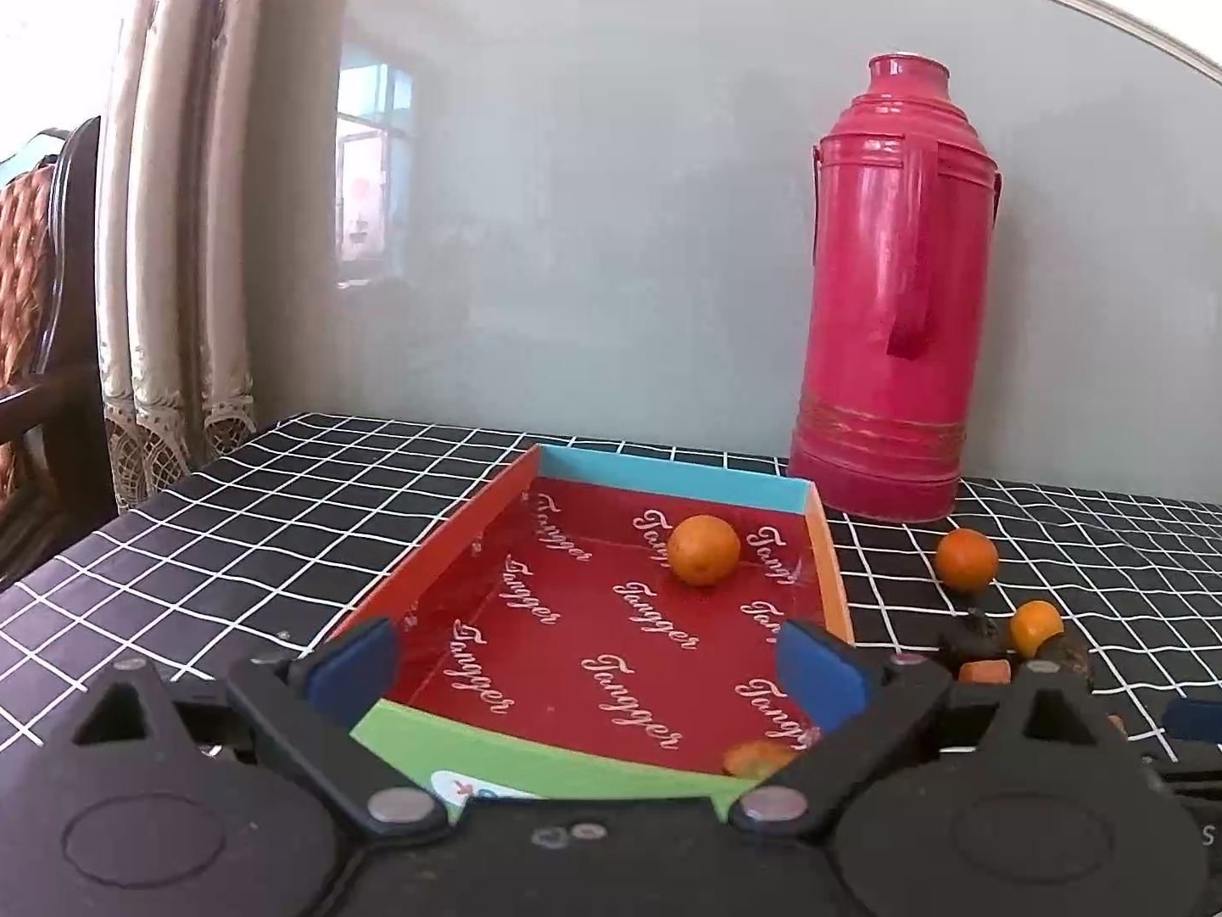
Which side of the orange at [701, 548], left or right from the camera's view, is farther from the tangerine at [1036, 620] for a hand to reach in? left
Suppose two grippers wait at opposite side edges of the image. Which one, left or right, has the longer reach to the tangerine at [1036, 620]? left
